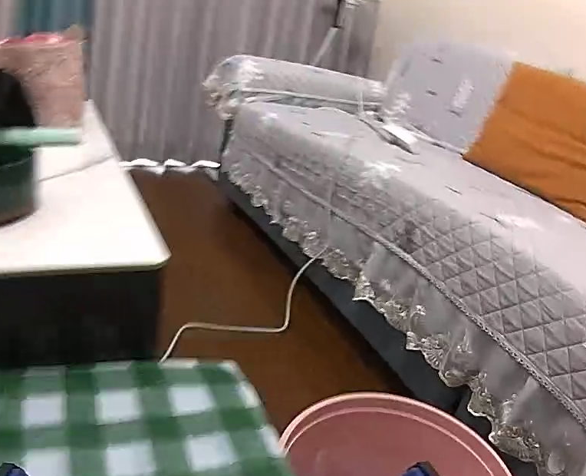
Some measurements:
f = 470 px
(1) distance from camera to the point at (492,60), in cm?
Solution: 150.0 centimeters
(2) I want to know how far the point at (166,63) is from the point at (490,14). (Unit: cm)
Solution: 143.7 centimeters
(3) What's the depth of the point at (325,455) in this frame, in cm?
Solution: 45.4 centimeters
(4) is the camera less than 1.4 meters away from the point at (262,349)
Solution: yes
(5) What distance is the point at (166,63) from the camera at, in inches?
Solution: 82.3 inches
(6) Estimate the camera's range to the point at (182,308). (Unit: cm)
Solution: 106.8 centimeters
